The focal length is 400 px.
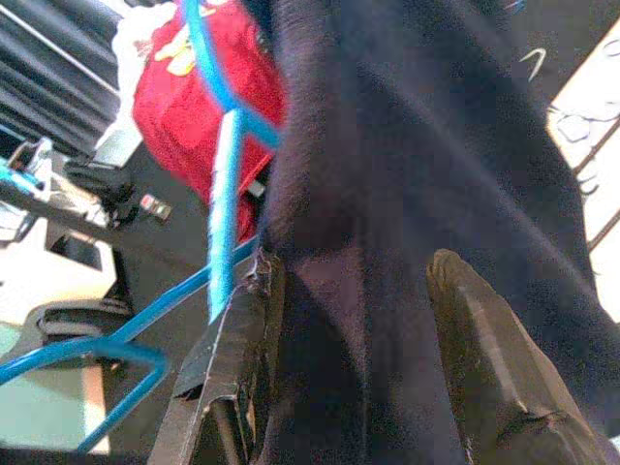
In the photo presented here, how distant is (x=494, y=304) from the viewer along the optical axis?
0.077m

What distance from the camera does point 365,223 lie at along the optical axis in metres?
0.108

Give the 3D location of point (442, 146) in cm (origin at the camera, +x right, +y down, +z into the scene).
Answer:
(4.4, -2.9, 13.5)

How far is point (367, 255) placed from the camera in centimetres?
10.7

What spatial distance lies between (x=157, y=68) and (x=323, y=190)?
4.491 feet

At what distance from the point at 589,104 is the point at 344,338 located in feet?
3.283

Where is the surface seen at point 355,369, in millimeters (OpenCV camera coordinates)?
(11, 35, 100)

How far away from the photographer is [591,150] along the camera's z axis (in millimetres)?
812

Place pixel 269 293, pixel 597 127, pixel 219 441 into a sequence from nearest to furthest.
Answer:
pixel 219 441 < pixel 269 293 < pixel 597 127

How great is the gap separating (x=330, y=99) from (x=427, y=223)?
0.183 ft

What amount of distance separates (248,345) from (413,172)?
8.0 cm

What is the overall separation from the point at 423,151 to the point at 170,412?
0.104 meters

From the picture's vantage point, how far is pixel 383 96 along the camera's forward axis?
0.372ft

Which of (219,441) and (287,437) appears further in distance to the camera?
(287,437)

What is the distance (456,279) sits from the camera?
0.086 meters

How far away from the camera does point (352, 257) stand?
0.104 meters

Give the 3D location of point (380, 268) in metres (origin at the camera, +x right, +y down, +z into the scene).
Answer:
(0.019, 0.010, 0.109)

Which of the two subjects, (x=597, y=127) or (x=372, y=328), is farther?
(x=597, y=127)

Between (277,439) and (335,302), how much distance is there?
0.035 m

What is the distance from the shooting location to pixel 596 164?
0.800m

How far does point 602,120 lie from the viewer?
82.2 centimetres

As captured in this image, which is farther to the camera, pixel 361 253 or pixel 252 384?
pixel 361 253

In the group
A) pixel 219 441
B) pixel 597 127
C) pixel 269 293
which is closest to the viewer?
pixel 219 441
